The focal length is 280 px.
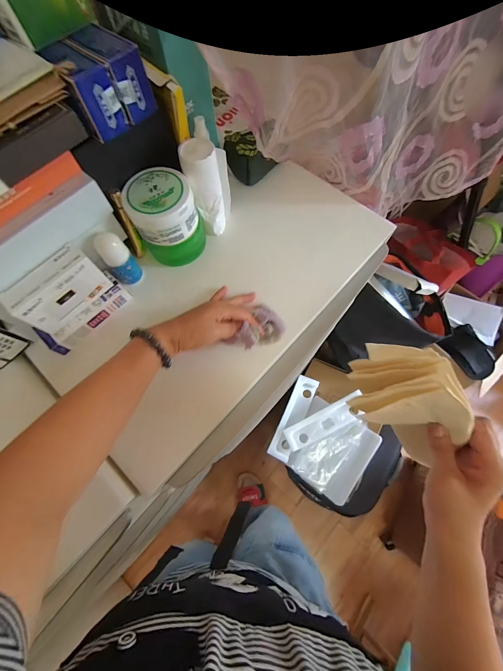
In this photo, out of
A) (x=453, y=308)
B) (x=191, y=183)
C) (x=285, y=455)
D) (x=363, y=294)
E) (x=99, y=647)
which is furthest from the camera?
(x=453, y=308)

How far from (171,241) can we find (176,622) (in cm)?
41.7

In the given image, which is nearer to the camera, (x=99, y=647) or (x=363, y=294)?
(x=99, y=647)

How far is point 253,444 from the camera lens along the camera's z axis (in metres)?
1.298

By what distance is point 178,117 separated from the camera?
1.223 ft

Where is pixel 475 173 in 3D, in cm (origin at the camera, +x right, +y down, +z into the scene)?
(49.3, -35.6, 60.9)

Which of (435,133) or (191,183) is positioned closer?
(191,183)

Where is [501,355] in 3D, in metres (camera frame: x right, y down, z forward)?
(0.969, 0.076, 1.071)

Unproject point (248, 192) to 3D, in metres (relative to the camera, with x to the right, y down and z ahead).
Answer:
(-0.006, -0.262, 0.508)

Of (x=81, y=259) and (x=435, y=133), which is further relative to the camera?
(x=435, y=133)

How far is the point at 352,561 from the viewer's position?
1.119 m

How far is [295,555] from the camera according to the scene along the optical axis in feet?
1.873

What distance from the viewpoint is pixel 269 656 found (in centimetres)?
21.5

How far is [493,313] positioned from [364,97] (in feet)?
3.638

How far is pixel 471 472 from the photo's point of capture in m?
0.273

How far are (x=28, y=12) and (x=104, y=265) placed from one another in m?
0.256

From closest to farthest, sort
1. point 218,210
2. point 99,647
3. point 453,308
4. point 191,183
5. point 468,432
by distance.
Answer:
point 99,647 → point 468,432 → point 191,183 → point 218,210 → point 453,308

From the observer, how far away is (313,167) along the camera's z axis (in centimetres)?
52.3

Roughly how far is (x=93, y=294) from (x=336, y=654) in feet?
1.547

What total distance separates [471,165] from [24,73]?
2.497 ft

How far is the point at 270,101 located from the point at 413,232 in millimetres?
956

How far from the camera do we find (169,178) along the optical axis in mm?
382

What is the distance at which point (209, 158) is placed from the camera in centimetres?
37.5
